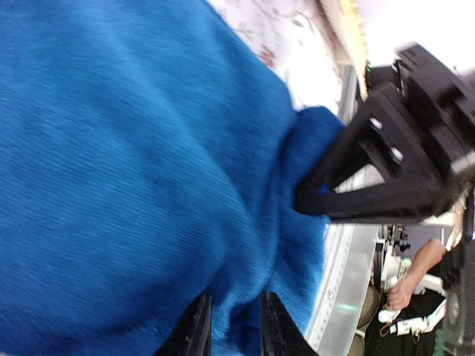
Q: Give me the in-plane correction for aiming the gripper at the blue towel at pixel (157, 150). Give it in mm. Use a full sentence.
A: Pointing the fingers straight at the blue towel calls for a shift of 25 millimetres left and 60 millimetres up.
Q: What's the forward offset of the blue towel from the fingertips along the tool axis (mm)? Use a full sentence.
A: Ignoring sideways offset, the blue towel is ahead of the fingertips along the tool axis by 12 millimetres.
